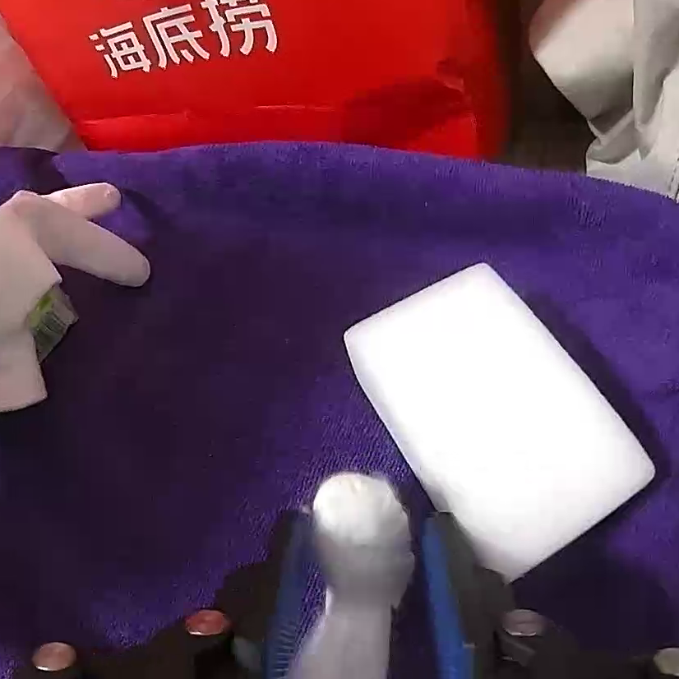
* **the white sponge block - width:** 5.0 cm
* **camera depth of the purple towel:** 17.3 cm
* **viewer distance to the white sponge block:** 11.8 cm
